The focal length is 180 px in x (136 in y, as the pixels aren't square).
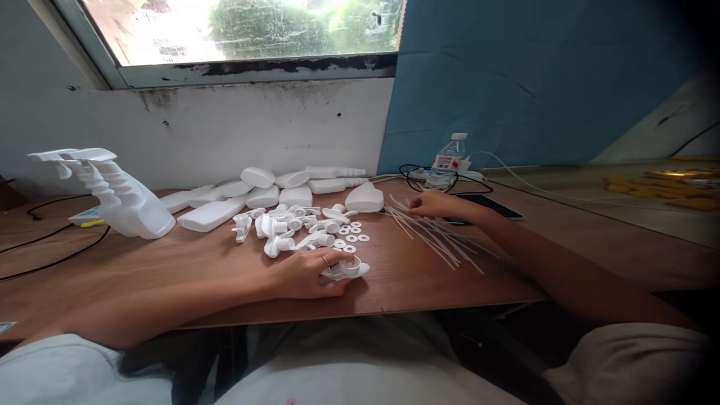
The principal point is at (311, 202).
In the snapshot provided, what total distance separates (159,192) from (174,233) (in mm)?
369

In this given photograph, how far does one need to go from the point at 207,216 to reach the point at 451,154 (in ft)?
2.23

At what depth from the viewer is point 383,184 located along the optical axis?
2.138ft

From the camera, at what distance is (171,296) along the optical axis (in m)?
0.24

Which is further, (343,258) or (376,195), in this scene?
(376,195)

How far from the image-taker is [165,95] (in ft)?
1.75

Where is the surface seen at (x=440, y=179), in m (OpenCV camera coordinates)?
(0.386, -0.092, 0.532)

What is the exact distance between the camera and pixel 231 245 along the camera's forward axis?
391 millimetres

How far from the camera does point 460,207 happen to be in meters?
0.29

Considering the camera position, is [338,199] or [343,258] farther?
[338,199]

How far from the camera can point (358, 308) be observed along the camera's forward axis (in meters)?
0.25

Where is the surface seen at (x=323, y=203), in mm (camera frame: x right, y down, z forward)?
(40, 3, 544)

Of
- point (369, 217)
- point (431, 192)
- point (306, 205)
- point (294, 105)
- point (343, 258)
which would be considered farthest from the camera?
point (294, 105)

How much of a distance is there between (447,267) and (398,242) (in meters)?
0.09

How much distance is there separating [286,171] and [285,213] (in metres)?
0.34

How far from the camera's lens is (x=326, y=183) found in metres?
0.57

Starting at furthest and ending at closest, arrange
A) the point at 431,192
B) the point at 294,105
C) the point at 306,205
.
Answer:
1. the point at 294,105
2. the point at 306,205
3. the point at 431,192

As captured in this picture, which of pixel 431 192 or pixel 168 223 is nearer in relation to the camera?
pixel 431 192

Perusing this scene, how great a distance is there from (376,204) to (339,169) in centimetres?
25.3

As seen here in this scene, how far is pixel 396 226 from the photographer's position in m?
0.41

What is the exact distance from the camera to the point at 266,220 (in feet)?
1.33

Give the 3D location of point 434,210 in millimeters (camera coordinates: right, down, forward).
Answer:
(220, 17, 317)

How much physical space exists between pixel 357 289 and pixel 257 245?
0.22m
